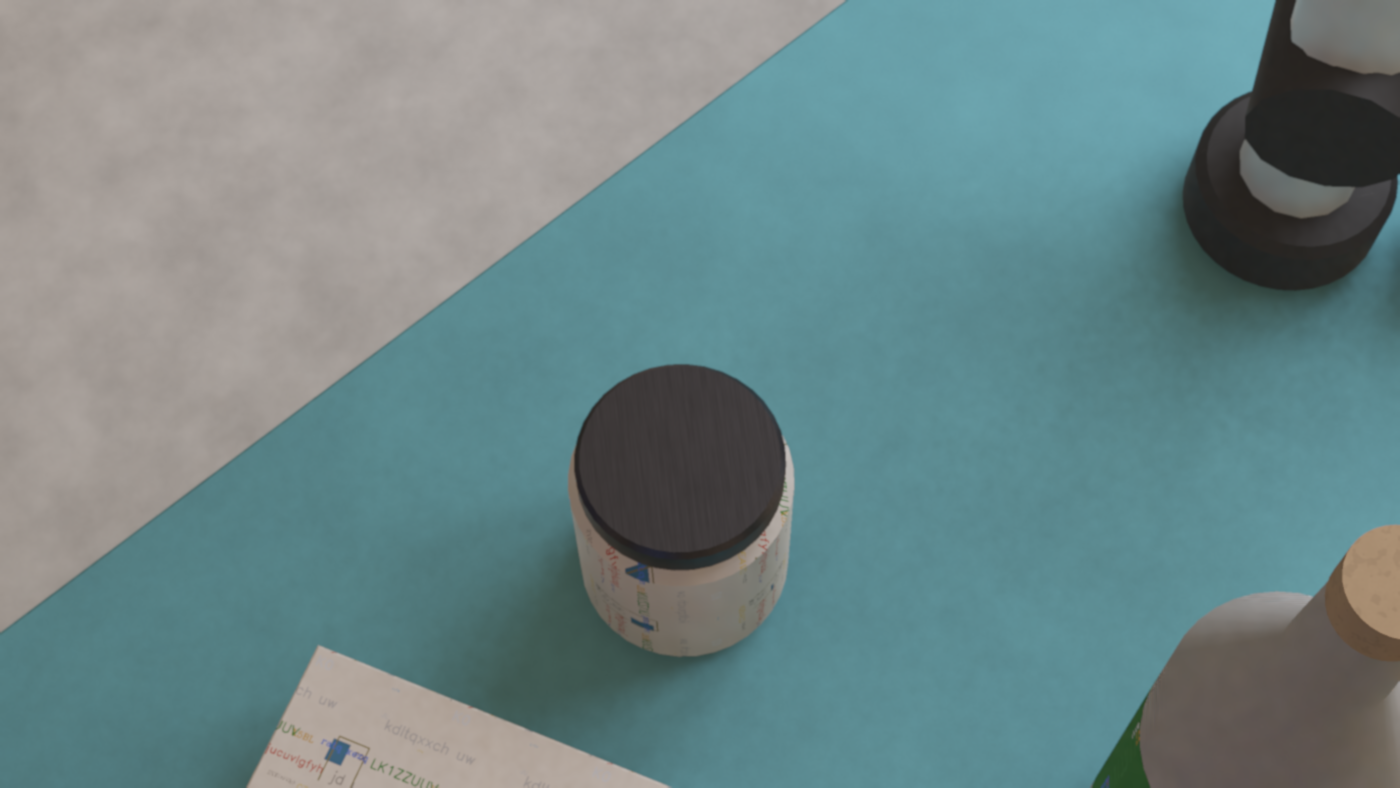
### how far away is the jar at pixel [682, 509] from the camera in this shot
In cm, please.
around 74.7 centimeters

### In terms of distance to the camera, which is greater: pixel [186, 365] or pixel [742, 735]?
pixel [186, 365]

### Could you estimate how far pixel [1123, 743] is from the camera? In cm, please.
around 70.1 centimeters

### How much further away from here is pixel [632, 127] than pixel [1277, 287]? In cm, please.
around 93.0 centimeters

